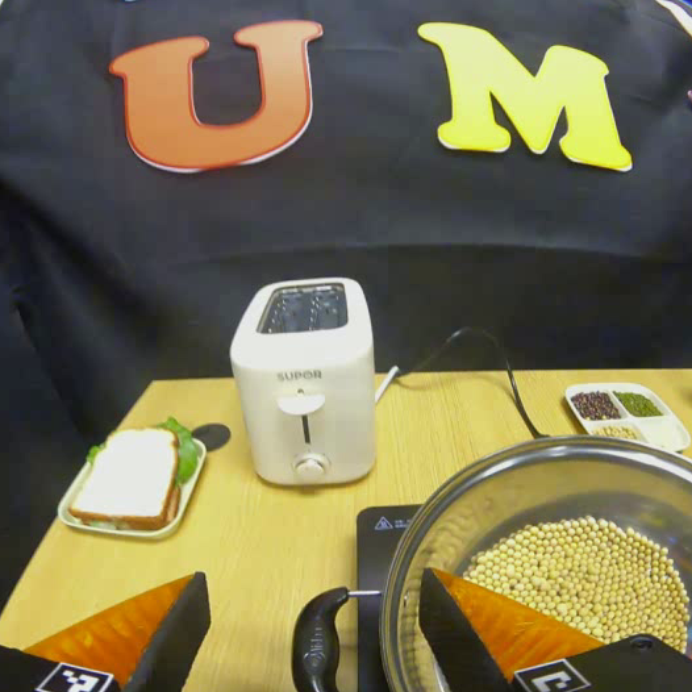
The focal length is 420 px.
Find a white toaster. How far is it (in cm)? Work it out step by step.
Pixel: (304, 329)
Edge pixels: (237, 386), (374, 377)
Apparent size = sqrt((374 - 237)^2 + (386 - 377)^2) = 137 px
Real size ≈ 11.4 cm
Distance from the camera = focal length * real size / apparent size = 420 * 11.4 / 137 = 34.9 cm
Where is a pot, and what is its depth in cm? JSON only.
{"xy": [567, 476], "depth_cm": 25.0}
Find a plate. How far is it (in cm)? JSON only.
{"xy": [65, 516], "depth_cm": 34.5}
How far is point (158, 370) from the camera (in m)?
0.687
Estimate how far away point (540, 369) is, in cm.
68.7
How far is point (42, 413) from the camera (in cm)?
63.9
